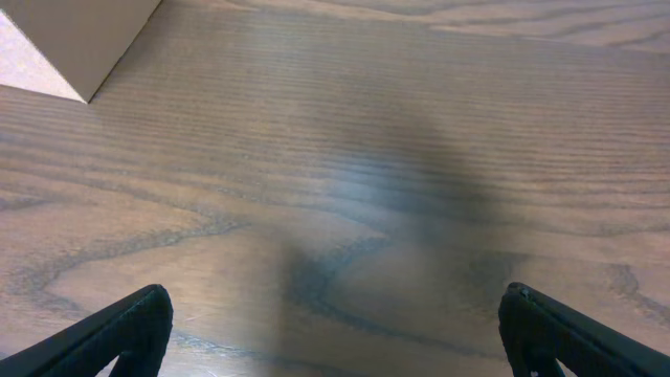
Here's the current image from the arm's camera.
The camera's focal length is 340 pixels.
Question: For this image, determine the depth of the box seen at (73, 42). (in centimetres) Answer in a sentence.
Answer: The z-distance from the camera to the box seen at (73, 42) is 20.3 centimetres.

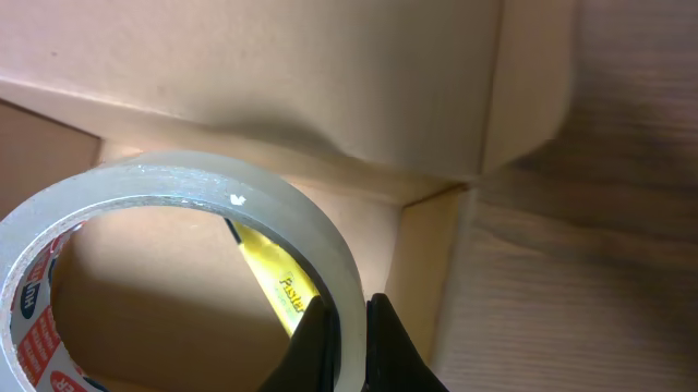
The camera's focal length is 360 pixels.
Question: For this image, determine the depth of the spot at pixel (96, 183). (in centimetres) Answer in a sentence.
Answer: The z-distance from the camera to the spot at pixel (96, 183) is 7.7 centimetres.

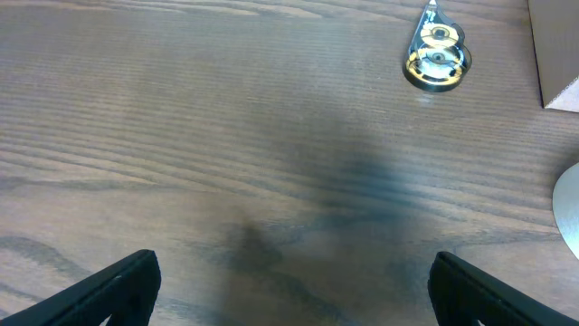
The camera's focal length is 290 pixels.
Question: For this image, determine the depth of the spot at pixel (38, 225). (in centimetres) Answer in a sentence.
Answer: The z-distance from the camera to the spot at pixel (38, 225) is 19.6 centimetres.

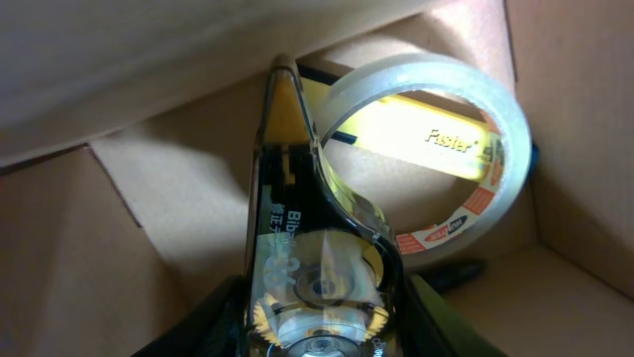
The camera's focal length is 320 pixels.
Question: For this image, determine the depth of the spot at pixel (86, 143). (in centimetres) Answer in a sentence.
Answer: The z-distance from the camera to the spot at pixel (86, 143) is 12.9 centimetres.

